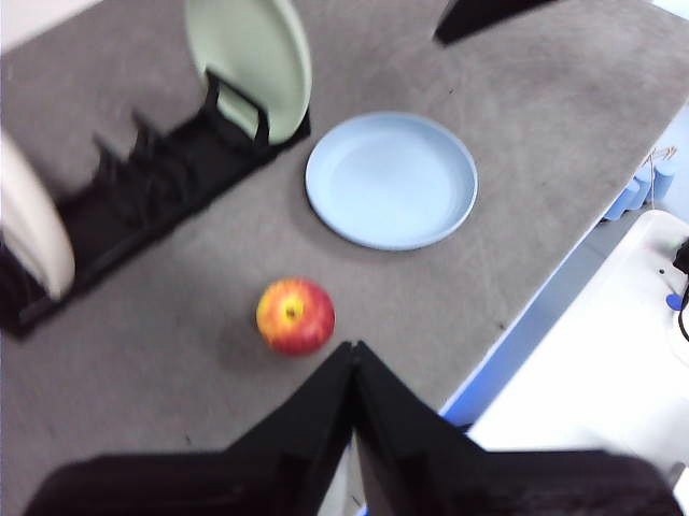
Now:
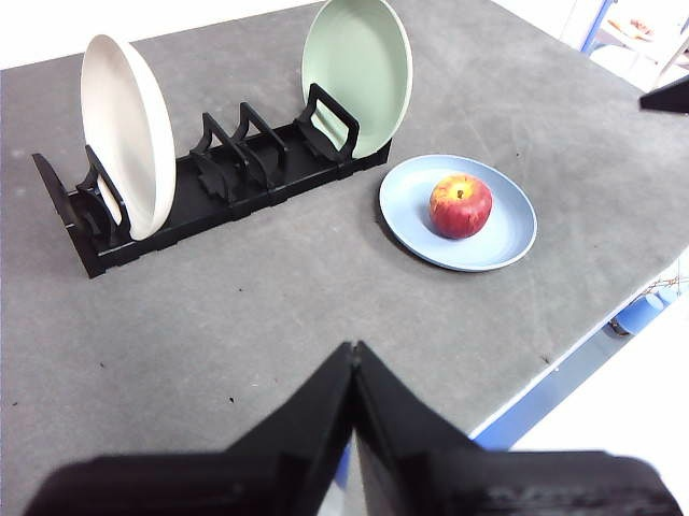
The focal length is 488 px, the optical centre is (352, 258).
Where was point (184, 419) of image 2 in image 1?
hidden
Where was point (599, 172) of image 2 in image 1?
[541, 92]
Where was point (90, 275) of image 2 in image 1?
[20, 341]
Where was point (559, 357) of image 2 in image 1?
[515, 318]
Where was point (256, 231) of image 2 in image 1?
[184, 249]
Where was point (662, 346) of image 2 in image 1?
[619, 283]
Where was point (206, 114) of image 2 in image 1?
[96, 137]
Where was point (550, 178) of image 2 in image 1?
[489, 113]
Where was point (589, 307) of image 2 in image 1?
[541, 257]
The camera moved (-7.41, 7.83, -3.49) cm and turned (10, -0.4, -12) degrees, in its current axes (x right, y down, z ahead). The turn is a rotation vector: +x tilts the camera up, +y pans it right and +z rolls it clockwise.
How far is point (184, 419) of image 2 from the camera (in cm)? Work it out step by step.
In image 1: hidden, so can't triangulate
Estimated depth ~ 43.1 cm
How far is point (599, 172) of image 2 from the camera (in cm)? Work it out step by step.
In image 1: (541, 92)
Lens distortion: small
Without the rotation = (541, 92) rotated by (-10, 0.4, 12) degrees = (559, 223)
Parallax in y = 223 - 172 = 51 px
Pixels from centre = 223 - 258 = -35 px
Depth = (focal length * move down - pixels from centre * move ahead) / parallax = (488 * 7.83 - (-35) * (-3.49)) / 51 = (3821.04 - 122.15) / 51 = 3698.89 / 51 = 72.5 cm
